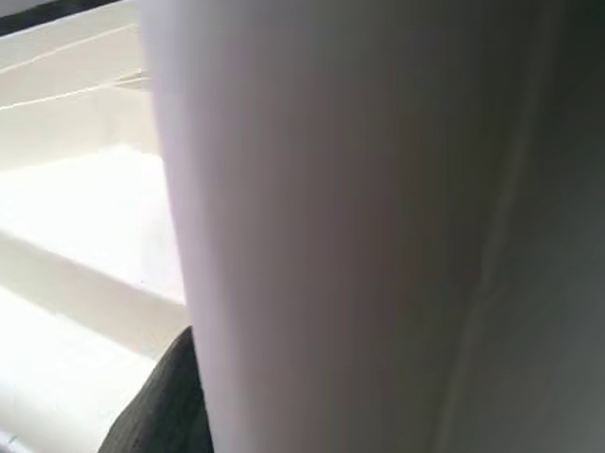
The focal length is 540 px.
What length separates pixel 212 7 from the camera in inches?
1.80

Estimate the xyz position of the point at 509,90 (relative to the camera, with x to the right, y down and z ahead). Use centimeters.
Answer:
(1.6, -1.0, 4.2)

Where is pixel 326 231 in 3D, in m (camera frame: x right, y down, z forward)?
(0.002, 0.001, 0.050)

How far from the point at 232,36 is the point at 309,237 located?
0.74 inches

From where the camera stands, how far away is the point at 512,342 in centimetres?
5.3

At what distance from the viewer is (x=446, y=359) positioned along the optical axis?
0.178 ft

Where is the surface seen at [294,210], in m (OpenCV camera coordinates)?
(-0.001, -0.001, 0.051)

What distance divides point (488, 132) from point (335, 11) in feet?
0.050

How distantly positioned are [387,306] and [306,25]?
2.6 cm

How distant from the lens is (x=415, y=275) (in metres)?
0.050

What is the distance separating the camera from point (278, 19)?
4.4cm

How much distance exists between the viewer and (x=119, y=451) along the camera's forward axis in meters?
0.060

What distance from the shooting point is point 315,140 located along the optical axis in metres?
0.047

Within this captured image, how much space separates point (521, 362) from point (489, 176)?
0.85 inches

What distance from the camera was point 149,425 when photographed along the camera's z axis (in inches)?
2.40

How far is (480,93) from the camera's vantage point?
42 millimetres

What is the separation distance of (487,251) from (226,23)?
0.030m
